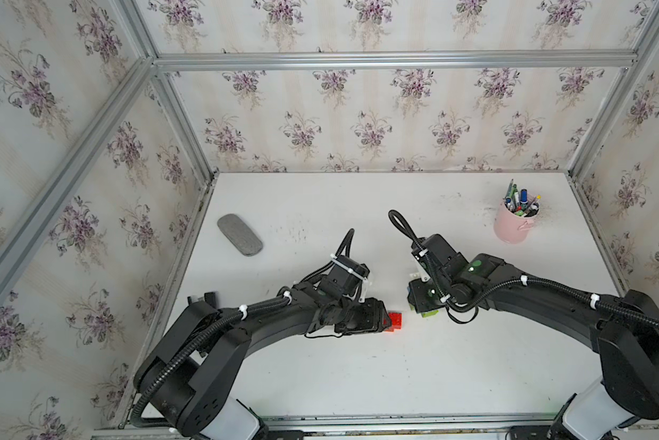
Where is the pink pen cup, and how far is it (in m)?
(509, 227), 0.995 m
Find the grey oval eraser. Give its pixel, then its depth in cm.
(231, 225), 105.4 cm
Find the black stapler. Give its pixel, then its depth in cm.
(207, 297), 92.8 cm
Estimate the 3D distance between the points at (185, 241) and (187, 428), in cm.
76.7
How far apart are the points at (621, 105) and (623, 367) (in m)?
0.841
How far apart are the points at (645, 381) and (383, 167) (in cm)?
92.4
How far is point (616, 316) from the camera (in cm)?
47.8
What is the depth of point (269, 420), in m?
0.802
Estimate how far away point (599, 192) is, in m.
1.172
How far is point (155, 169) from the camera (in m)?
0.990
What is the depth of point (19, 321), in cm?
62.1
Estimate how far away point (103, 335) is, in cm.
80.4
